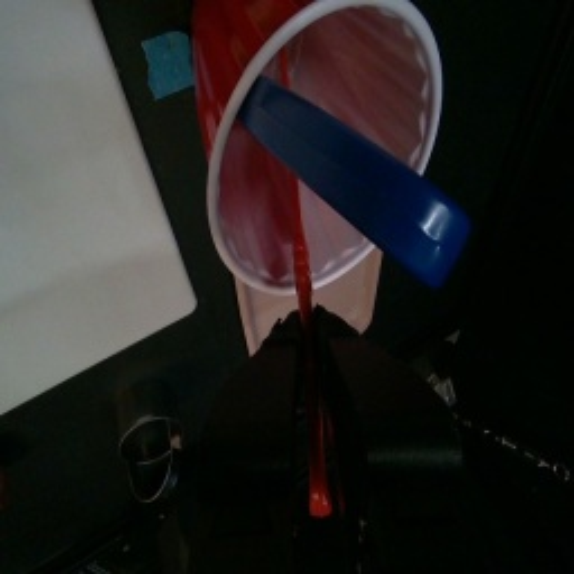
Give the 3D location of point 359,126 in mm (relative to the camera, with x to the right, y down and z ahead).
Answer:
(36, -62, 180)

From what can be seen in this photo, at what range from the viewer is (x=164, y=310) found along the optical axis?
297mm

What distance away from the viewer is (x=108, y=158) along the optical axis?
212 millimetres

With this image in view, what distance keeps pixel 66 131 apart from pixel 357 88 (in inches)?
6.31

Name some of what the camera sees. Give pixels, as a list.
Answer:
- red knife (303,276)

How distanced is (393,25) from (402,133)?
4.1 centimetres

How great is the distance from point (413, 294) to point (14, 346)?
43.6 cm

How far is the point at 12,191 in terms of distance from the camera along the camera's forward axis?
19.8 centimetres

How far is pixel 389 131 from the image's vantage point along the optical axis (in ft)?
0.552

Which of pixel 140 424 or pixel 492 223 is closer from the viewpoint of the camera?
pixel 140 424

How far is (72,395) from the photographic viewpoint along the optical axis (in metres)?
0.303

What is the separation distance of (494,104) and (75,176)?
0.367 meters

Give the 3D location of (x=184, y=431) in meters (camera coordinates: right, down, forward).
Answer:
(-0.122, 0.126, 0.410)

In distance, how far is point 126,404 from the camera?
0.329 metres

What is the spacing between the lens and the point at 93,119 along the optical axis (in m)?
0.197

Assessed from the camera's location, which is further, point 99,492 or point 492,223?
point 492,223

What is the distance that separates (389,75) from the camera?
153 millimetres

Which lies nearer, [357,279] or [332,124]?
[332,124]
